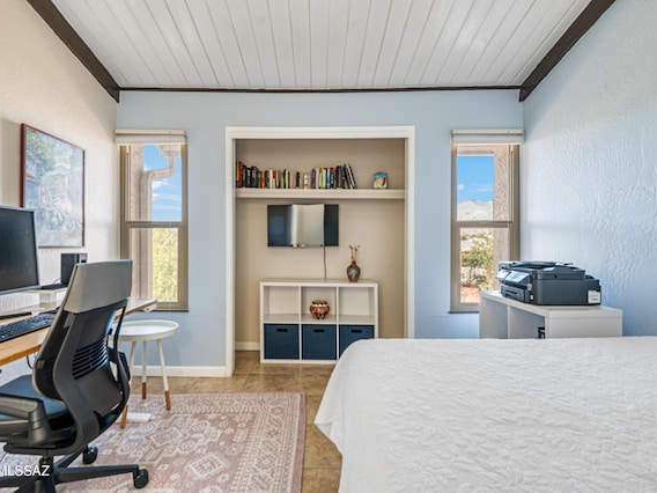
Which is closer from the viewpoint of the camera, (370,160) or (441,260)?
(441,260)

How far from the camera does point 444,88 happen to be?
298 cm

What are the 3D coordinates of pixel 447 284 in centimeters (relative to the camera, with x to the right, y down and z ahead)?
(102, 32, 302)

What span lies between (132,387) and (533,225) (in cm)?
348

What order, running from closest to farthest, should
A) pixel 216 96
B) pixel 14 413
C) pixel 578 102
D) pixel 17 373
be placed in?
pixel 14 413, pixel 17 373, pixel 578 102, pixel 216 96

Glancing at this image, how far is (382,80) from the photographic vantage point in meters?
2.87

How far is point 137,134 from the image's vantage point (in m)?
2.92

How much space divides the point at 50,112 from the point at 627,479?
10.2 feet

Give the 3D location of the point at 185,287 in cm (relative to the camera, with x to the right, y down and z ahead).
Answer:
(-125, 36, 299)

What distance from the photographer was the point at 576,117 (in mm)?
2373

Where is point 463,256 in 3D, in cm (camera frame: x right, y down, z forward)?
(119, 9, 309)

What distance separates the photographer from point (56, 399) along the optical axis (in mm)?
1246

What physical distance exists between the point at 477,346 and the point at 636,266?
3.91ft

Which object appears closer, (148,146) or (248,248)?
(148,146)

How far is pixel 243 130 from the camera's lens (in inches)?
118

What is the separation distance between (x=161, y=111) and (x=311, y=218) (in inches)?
64.6

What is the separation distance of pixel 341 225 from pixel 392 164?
0.83 metres

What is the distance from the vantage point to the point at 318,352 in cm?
327

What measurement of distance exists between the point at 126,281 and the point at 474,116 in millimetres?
2915

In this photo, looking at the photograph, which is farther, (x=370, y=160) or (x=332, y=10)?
(x=370, y=160)

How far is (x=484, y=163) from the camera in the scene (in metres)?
3.10

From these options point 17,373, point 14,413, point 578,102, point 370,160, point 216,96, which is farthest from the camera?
point 370,160

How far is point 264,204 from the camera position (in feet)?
12.0
